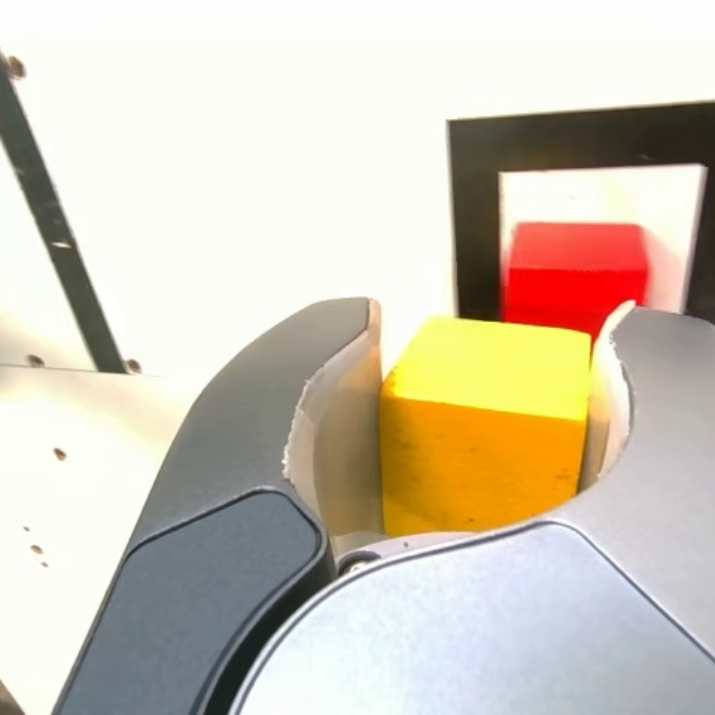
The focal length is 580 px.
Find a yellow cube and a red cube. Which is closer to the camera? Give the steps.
Yellow cube: at (461, 461), depth: about 11.1 cm
Red cube: at (569, 271), depth: about 16.0 cm
Compare the depths: 11.1 < 16.0
Closer to the camera: yellow cube
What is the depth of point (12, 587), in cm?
45.6
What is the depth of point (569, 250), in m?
0.17
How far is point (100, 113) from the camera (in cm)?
22.5
